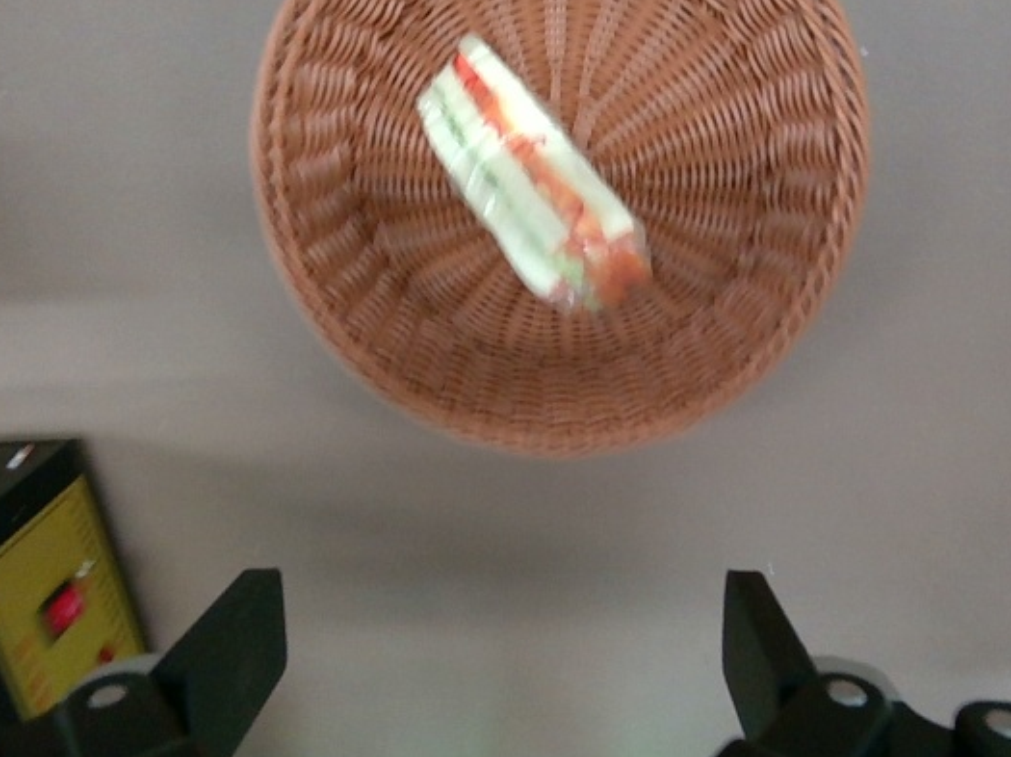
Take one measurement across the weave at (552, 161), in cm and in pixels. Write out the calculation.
Physical size ≈ 28.9 cm
Edges: (253, 161), (865, 161)
Size in the image = 865 - 253 = 612 px
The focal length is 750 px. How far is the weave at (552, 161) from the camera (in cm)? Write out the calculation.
Distance from the camera = focal length · physical size / size in the image = 750 · 28.9 / 612 = 35.4 cm
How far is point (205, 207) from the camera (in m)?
0.418
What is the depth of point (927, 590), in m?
0.510
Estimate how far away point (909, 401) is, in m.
0.457
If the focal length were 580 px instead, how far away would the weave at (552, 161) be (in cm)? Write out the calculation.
Distance from the camera = focal length · physical size / size in the image = 580 · 28.9 / 612 = 27.4 cm
